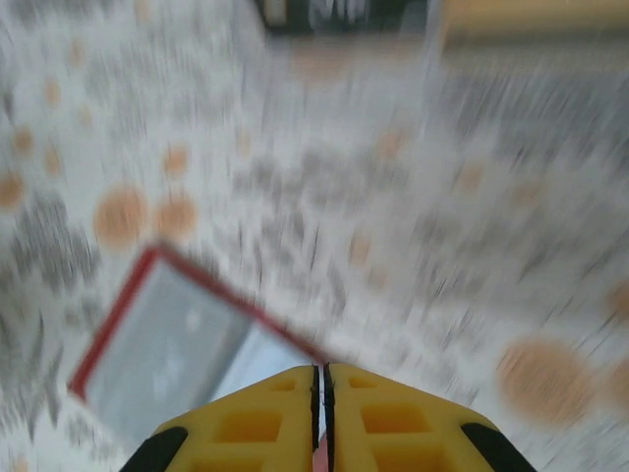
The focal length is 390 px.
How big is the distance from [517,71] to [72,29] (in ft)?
1.064

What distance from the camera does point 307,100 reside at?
0.772 ft

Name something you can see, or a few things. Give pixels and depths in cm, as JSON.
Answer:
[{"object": "card holder", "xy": [167, 344], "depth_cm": 21.7}]

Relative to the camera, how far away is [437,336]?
7.58 inches

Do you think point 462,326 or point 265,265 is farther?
point 265,265

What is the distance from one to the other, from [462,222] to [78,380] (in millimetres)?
249

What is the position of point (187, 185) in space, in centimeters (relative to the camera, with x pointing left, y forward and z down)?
(8.3, 24.6, -3.2)

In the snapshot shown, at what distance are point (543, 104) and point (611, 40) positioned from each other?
3.8cm

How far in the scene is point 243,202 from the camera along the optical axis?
9.19 inches

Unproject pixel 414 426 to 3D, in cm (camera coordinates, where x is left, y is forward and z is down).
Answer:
(-1.8, 7.0, 3.5)

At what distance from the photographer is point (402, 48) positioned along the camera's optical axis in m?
0.224

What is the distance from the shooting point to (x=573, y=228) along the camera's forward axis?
18.6 cm

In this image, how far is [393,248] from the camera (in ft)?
0.676

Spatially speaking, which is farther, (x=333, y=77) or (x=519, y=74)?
(x=333, y=77)

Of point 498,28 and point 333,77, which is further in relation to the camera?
point 333,77

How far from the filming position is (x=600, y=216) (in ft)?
0.605

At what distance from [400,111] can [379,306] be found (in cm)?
11.0

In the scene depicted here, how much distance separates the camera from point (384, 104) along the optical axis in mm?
222
